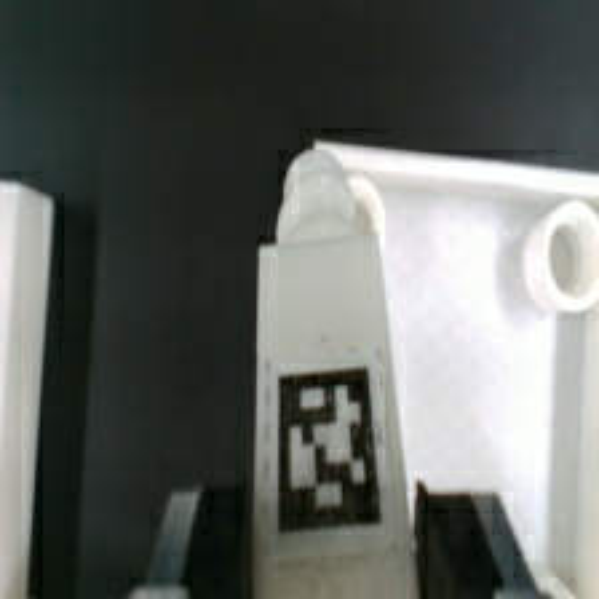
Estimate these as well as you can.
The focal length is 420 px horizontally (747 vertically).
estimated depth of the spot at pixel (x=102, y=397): 276mm
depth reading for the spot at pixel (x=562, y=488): 243mm
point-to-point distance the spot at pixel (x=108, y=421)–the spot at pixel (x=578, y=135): 307mm
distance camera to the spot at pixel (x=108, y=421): 275mm
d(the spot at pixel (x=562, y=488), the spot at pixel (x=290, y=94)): 209mm
